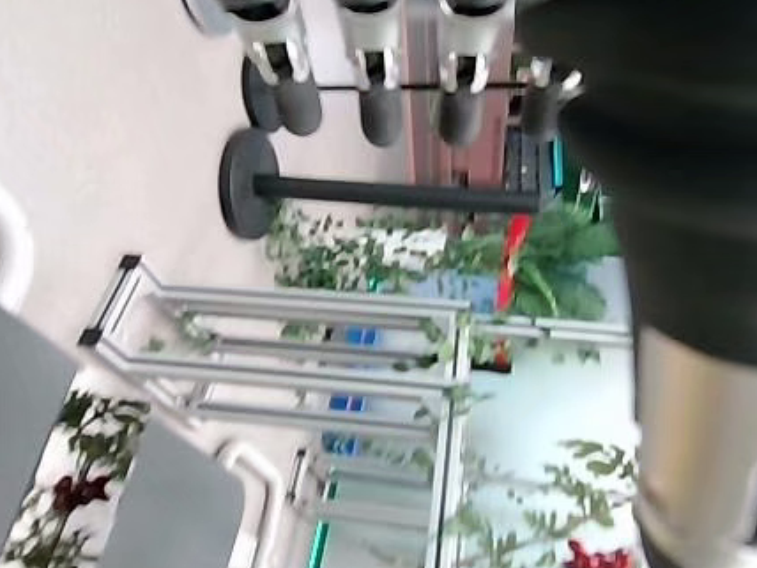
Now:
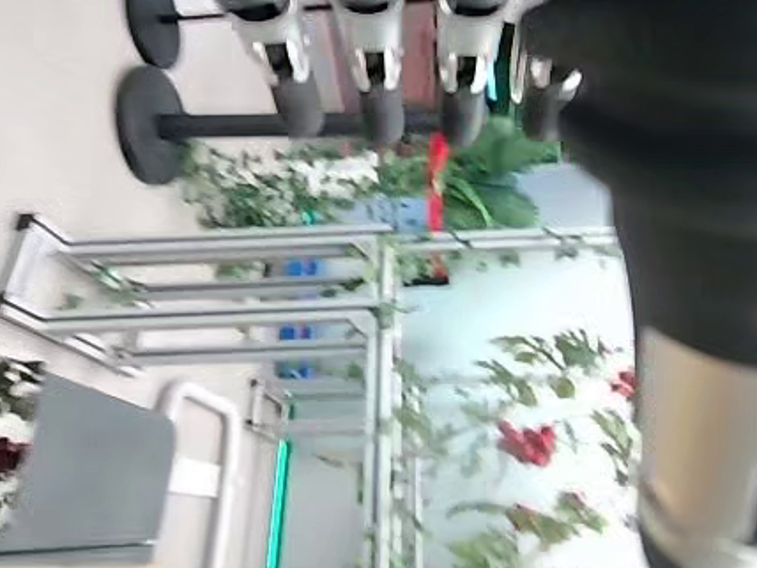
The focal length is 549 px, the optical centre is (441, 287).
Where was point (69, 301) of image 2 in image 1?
[152, 344]
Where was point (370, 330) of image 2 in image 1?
[441, 413]
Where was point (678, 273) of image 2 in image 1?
on the gripper
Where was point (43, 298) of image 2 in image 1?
[130, 338]
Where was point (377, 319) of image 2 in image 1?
[450, 402]
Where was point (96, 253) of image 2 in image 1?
[184, 300]
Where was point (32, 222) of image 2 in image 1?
[134, 263]
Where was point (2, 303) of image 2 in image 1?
[97, 339]
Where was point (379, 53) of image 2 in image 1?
on the gripper
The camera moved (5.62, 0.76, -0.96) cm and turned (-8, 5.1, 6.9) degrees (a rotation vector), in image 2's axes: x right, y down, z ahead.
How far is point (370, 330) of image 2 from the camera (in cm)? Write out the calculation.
Match in image 1: (441, 413)
Lens distortion: small
Corrected for the turn = (441, 413) rotated by (8, -5.1, -6.9) degrees = (403, 337)
Disparity in x = 403 − 370 = 33 px
Pixels from centre = 403 − 441 = -38 px
Depth = (focal length × move right − pixels from centre × move ahead) ÷ disparity = (549 × 5.62 − (-38) × (-0.96)) ÷ 33 = (3085.38 − 36.48) ÷ 33 = 3048.9 ÷ 33 = 92.4 cm
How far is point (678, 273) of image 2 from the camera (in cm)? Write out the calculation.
Match in image 1: it moves with the camera, so can't triangulate
Depth by eye ≈ 7.6 cm
